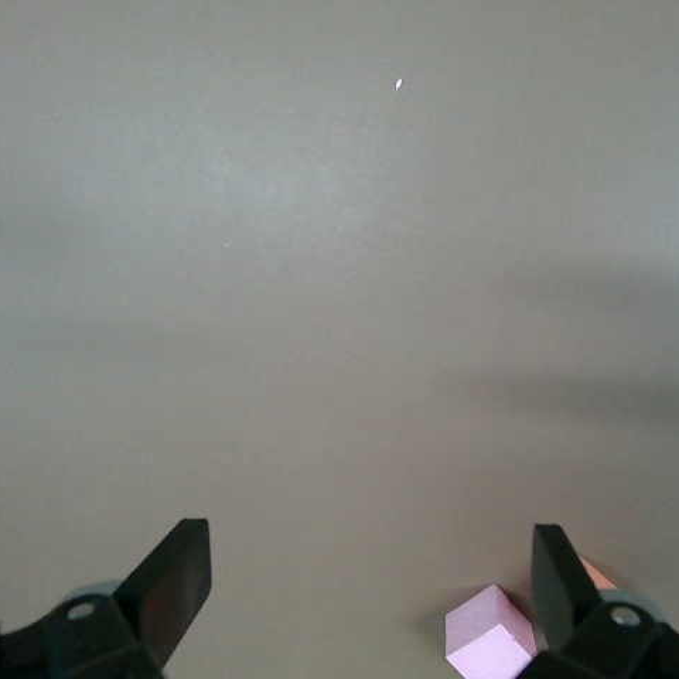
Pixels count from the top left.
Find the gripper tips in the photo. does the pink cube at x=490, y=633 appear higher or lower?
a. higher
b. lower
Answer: b. lower
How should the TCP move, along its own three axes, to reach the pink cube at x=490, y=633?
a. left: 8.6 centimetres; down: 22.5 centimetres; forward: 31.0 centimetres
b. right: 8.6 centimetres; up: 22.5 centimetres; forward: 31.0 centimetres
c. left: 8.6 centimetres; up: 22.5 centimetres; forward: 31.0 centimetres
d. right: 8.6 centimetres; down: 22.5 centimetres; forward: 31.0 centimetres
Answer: d. right: 8.6 centimetres; down: 22.5 centimetres; forward: 31.0 centimetres
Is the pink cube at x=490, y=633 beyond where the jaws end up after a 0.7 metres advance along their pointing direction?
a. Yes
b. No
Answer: b. No
